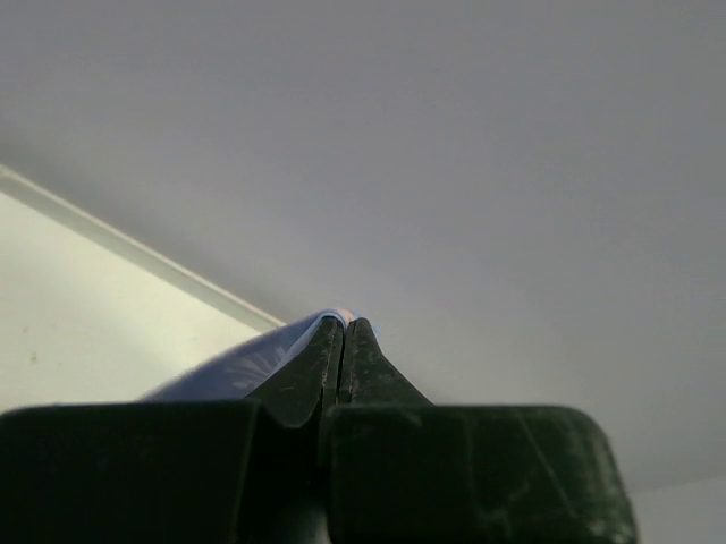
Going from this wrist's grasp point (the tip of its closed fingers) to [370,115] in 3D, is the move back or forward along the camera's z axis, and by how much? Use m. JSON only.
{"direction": "forward", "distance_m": 0.224}

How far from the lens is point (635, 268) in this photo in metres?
0.458

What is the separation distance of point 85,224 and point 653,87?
0.549m

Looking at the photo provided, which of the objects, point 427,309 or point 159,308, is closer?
point 159,308

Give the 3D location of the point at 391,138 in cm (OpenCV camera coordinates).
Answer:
(2.2, -12.2, 38.7)

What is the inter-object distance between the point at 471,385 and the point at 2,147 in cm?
61.8

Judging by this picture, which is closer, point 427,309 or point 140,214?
point 140,214

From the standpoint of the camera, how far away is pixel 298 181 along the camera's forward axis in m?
0.427

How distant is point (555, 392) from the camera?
0.629 metres

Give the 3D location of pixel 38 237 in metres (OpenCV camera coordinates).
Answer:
(-0.326, -0.041, 0.436)

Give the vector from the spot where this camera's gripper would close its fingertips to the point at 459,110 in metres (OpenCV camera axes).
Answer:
(0.083, -0.154, 0.214)

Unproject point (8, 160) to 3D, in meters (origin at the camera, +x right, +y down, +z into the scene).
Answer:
(-0.361, -0.119, 0.443)

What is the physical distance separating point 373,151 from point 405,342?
0.903 feet

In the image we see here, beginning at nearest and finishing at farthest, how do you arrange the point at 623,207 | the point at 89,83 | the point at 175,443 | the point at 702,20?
the point at 175,443 < the point at 702,20 < the point at 89,83 < the point at 623,207

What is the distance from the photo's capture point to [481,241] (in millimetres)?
455

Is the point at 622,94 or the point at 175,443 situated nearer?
the point at 175,443

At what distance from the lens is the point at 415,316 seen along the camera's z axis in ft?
1.792

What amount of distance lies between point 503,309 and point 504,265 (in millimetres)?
70

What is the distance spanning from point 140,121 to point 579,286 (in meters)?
0.471

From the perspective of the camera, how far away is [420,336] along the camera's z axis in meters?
0.570

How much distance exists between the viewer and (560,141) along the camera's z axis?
0.372 metres

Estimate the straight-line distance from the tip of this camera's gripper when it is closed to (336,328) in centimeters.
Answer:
1.6

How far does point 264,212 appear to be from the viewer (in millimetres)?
458

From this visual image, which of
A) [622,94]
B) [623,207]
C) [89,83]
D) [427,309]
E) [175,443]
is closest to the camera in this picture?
[175,443]

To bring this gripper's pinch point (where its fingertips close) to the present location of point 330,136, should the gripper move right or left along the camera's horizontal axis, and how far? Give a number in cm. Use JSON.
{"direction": "left", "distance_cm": 2.6}

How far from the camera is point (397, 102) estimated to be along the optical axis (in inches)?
14.33

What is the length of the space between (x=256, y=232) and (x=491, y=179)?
0.247 metres
